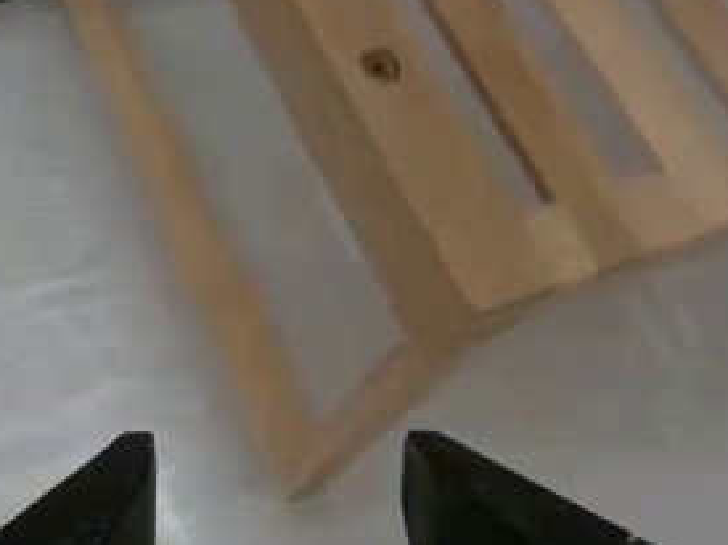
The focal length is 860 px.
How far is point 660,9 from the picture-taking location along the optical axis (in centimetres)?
21.9

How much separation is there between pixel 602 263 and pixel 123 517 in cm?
12.7

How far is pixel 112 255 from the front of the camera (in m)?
0.338

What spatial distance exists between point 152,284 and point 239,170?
6.9 cm

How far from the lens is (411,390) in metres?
0.207

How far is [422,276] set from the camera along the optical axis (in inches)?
6.94

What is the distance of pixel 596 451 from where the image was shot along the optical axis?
1.212 feet

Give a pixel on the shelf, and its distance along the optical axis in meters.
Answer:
[411, 130], 0.183 meters

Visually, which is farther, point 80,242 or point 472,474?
point 80,242

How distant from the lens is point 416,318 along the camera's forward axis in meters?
0.182

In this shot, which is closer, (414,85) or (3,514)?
(414,85)

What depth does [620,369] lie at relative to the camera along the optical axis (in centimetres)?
39.1

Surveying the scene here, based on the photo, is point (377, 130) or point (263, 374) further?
point (263, 374)

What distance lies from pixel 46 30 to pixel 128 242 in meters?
0.114

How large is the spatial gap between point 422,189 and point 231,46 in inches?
10.08

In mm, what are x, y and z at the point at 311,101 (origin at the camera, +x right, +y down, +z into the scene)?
(-13, -38, 195)

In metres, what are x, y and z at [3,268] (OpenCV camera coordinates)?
(-0.142, -0.002, 0.321)

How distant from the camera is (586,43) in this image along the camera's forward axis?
0.676 feet
